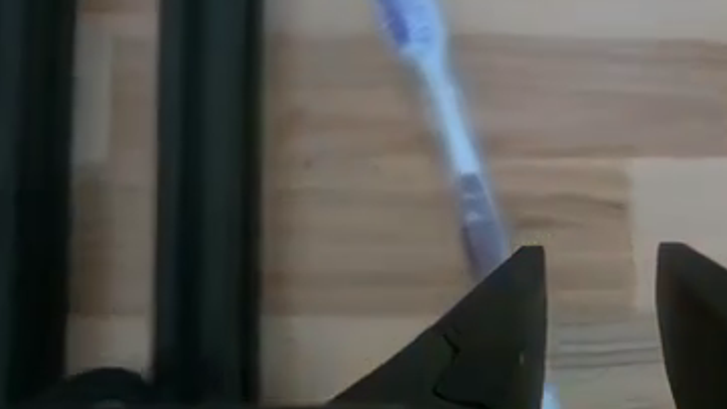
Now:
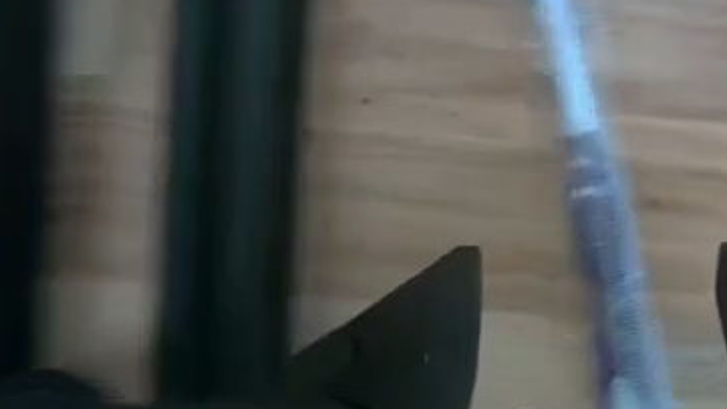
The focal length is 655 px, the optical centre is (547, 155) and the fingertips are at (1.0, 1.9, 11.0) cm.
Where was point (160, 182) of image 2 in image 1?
[153, 237]
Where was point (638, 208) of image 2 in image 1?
[512, 227]
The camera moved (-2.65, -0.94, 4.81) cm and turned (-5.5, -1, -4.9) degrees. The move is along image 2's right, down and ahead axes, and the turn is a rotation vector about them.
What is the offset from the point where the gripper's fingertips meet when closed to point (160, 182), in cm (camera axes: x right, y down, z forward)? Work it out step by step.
Same point in image 1: (153, 237)
Lens distortion: small
Corrected for the turn = (153, 237) rotated by (5.5, 1, 4.9) degrees = (167, 140)
Shift in y = 140 − 182 = -42 px
Pixels from centre = 140 − 155 = -15 px
Depth = (focal length × move down − pixels from centre × move ahead) / shift = (655 × (-0.94) − (-15) × 4.81) / (-42) = (-615.7 − (-72.15)) / (-42) = -543.55 / (-42) = 12.9 cm
Right of the camera = (x − centre x) × depth / focal length = (160 − 547) × 12.9 / 655 = -7.6 cm
Down from the camera = (y − centre y) × depth / focal length = (182 − 155) × 12.9 / 655 = 0.5 cm
Offset = (right, down, depth) − fingertips = (-7.6, 0.5, 12.9) − (1.0, 1.9, 11.0) = (-8.6, -1.4, 1.9) cm
Between the fingers? no
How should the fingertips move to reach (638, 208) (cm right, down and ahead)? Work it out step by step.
Same point in image 1: (512, 227)
Lens distortion: small
Corrected for the turn = (512, 227) rotated by (5.5, 1, 4.9) degrees = (520, 161)
Shift in x = 520 − 638 = -118 px
Pixels from centre = 520 − 547 = -27 px
Depth = (focal length × move right − pixels from centre × move ahead) / shift = (655 × (-2.65) − (-27) × 4.81) / (-118) = (-1735.75 − (-129.87)) / (-118) = -1605.88 / (-118) = 13.6 cm
Right of the camera = (x − centre x) × depth / focal length = (638 − 547) × 13.6 / 655 = 1.9 cm
Down from the camera = (y − centre y) × depth / focal length = (208 − 155) × 13.6 / 655 = 1.1 cm
Offset = (right, down, depth) − fingertips = (1.9, 1.1, 13.6) − (1.0, 1.9, 11.0) = (0.9, -0.8, 2.6) cm
Between the fingers? no
